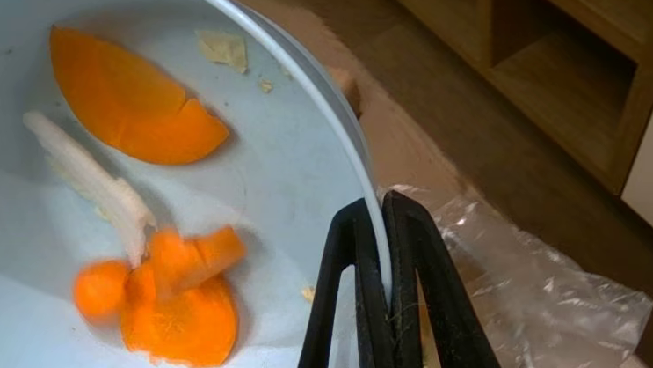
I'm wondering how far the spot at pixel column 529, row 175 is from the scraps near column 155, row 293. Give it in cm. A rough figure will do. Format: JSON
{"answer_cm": 60}
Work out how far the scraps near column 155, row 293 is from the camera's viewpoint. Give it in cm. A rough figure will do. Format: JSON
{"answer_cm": 15}
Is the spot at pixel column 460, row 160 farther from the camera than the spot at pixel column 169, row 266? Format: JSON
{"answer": true}
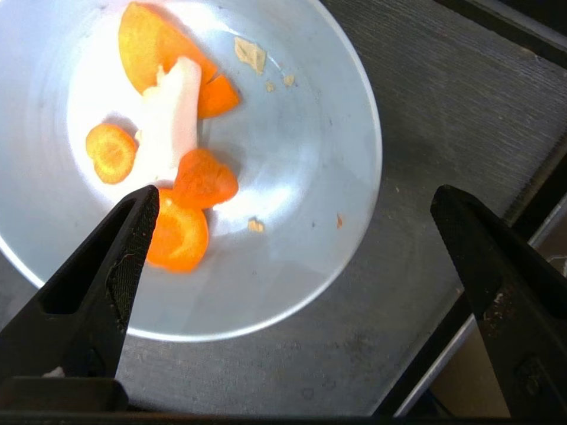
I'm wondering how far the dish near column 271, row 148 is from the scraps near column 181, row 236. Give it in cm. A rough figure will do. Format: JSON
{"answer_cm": 5}
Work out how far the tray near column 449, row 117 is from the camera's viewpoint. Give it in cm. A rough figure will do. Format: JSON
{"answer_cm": 16}
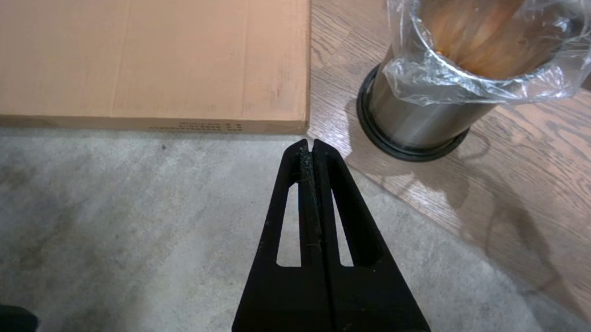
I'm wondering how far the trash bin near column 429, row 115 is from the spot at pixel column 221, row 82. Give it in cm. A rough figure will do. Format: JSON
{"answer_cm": 38}
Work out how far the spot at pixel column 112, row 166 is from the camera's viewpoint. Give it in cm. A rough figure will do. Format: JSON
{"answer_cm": 75}
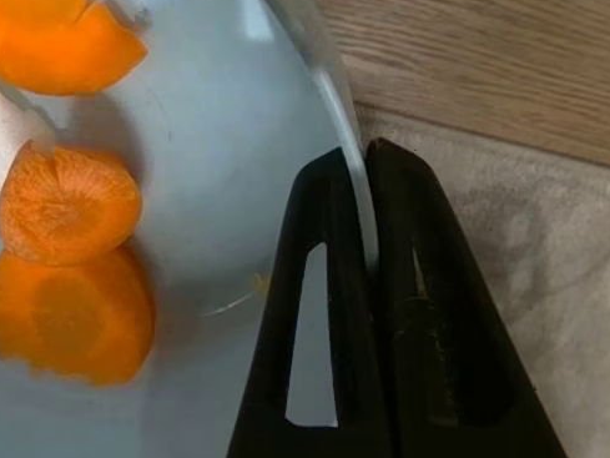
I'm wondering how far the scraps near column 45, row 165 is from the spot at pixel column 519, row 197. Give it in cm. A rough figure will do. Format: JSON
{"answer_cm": 64}
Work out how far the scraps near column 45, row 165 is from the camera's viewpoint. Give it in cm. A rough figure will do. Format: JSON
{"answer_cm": 14}
